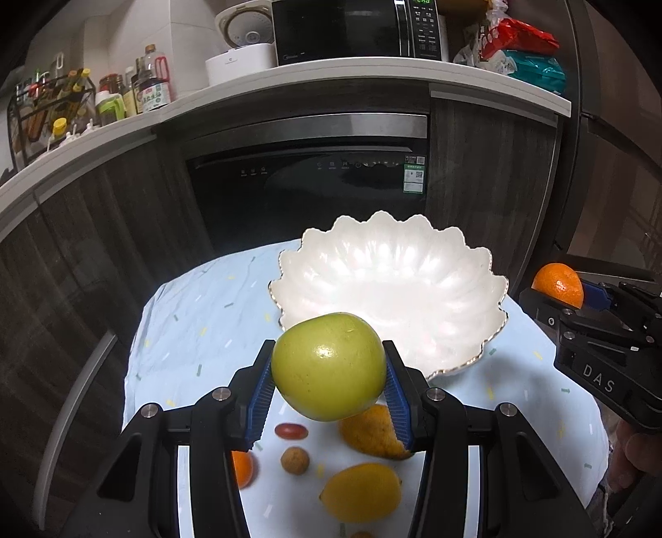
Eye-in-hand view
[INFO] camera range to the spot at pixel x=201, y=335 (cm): 31.3
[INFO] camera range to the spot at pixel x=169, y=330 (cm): 31.9
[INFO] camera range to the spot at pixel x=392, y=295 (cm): 34.1
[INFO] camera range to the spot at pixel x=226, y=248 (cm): 71.5
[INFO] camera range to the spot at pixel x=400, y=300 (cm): 33.1
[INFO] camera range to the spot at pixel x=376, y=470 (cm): 14.6
